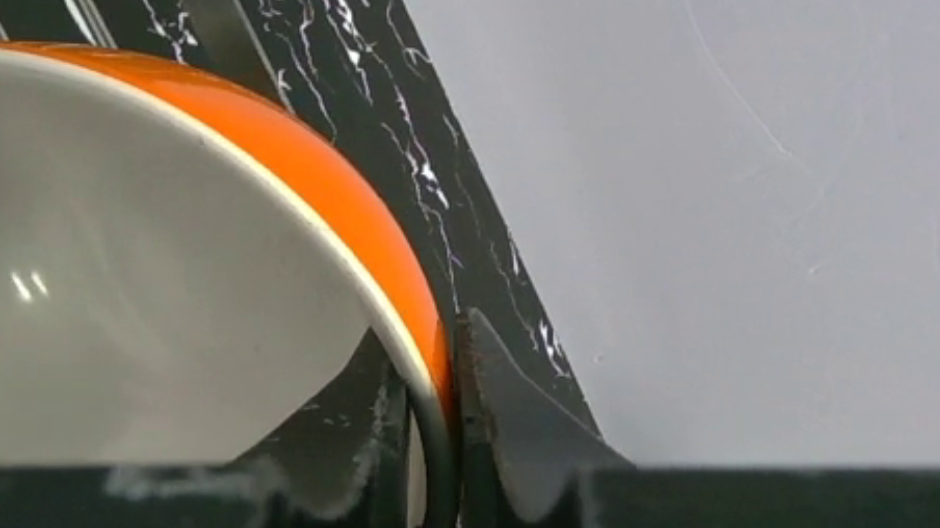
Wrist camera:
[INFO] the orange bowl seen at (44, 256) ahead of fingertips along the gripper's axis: 13 millimetres
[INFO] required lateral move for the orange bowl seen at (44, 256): Left
